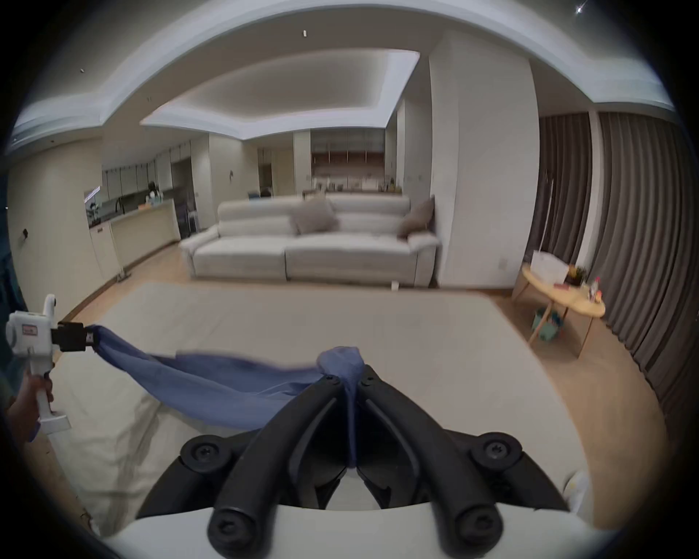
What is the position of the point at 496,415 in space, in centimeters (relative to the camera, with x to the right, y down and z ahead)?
(33.2, 30.7, 32.3)

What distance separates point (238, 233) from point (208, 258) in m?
0.534

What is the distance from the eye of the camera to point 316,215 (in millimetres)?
2045

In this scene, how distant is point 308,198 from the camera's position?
2.094 metres

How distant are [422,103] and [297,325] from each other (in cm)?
368.9

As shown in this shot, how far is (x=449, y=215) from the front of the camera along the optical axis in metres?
1.400

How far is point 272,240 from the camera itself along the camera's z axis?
6.776 feet

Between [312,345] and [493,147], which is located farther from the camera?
[493,147]

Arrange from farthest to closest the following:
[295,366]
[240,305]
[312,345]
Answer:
[240,305]
[312,345]
[295,366]

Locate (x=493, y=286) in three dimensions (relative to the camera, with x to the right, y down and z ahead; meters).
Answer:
(1.306, 0.056, 1.588)

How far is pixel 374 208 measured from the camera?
2.114 metres

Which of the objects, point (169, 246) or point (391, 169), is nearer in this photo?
point (169, 246)

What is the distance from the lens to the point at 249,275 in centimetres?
187.6

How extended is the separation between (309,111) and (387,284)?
449.1 centimetres

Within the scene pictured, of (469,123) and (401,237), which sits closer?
(469,123)

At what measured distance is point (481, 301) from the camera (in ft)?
2.484

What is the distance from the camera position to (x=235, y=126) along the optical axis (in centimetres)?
376.8

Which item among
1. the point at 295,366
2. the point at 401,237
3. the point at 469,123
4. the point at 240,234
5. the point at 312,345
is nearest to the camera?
the point at 295,366

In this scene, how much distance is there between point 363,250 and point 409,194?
6.835ft

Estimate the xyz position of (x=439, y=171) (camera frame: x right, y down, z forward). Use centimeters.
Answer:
(77.2, -93.1, 151.1)

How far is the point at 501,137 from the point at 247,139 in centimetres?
604.9

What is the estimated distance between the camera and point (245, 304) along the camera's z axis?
75.7 cm

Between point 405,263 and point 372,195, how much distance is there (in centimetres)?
93.3
